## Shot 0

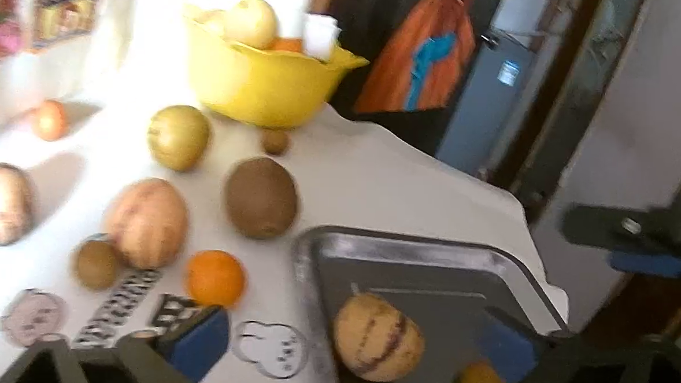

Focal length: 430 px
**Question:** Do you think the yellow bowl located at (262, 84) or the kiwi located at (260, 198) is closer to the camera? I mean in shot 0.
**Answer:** The kiwi.

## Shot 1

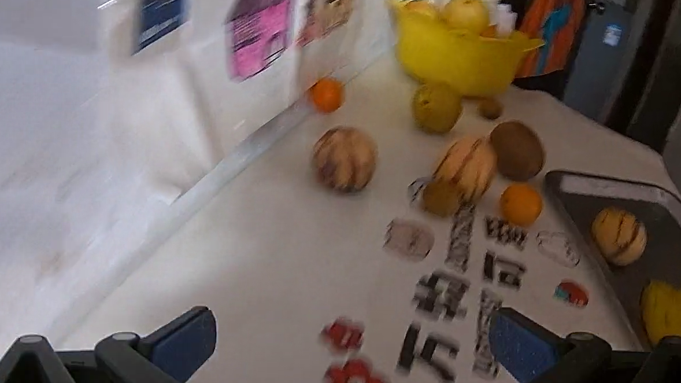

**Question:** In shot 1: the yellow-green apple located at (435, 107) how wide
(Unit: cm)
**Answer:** 5.1 centimetres.

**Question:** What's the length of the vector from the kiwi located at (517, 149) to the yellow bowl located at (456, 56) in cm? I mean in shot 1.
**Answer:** 17.2 centimetres.

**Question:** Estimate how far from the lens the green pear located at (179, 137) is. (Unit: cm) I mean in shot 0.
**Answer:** 30.7 centimetres.

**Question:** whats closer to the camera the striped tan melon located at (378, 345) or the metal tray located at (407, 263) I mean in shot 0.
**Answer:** The striped tan melon.

